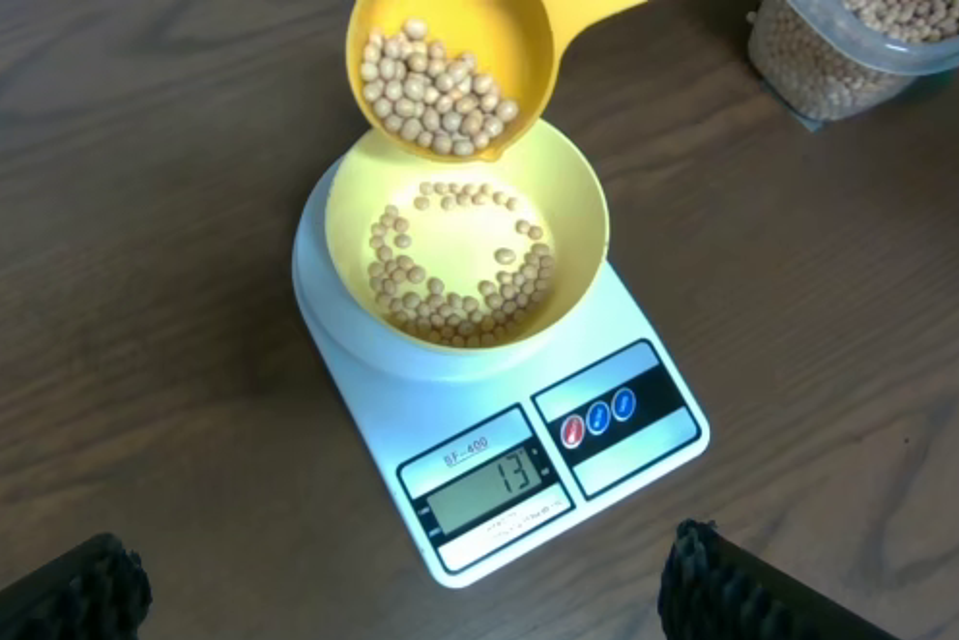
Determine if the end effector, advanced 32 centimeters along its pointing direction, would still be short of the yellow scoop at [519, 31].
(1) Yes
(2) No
(2)
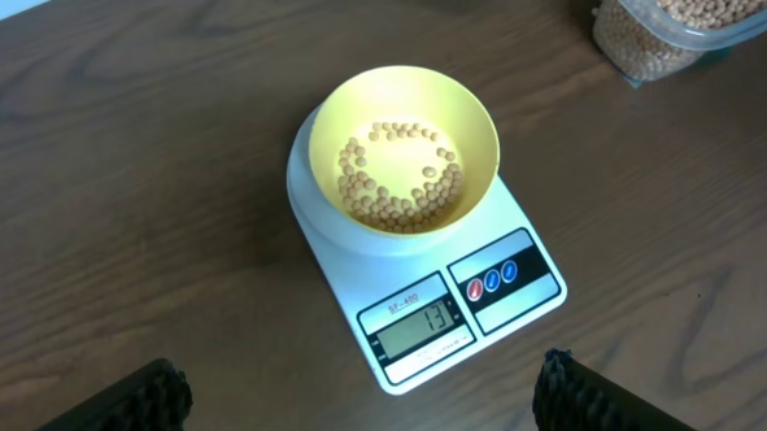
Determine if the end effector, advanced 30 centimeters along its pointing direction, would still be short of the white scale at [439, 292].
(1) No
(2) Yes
(1)
